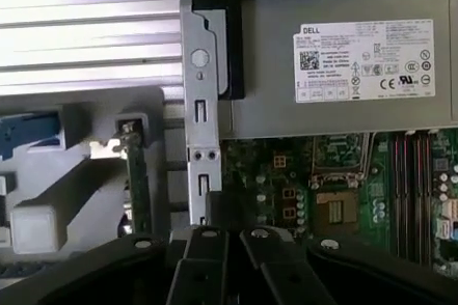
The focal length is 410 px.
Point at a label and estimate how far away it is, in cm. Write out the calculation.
Position in the image: (375, 59)
Opposite edges: (294, 63), (433, 58)
Size in the image = sqrt((433 - 294)^2 + (63 - 58)^2) = 139 px
True size: about 7.7 cm
Depth = focal length * true size / size in the image = 410 * 7.7 / 139 = 22.7 cm
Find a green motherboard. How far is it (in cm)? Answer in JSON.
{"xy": [386, 189], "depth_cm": 37.1}
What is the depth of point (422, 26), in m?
0.223
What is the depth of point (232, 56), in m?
0.209
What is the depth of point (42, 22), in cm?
37.4
